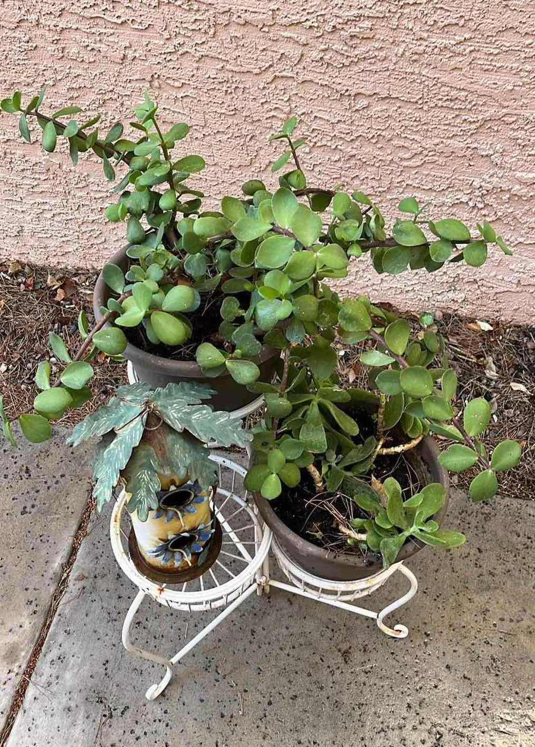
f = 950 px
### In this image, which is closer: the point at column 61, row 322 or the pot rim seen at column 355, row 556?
the pot rim seen at column 355, row 556

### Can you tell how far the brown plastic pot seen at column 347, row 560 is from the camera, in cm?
105.6 centimetres

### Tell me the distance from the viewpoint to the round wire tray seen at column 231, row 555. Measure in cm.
121.2 centimetres

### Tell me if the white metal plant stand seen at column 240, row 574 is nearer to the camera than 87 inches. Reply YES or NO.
YES

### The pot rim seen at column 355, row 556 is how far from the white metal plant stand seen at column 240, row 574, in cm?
14.2 centimetres

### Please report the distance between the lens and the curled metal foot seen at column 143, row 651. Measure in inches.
46.1 inches

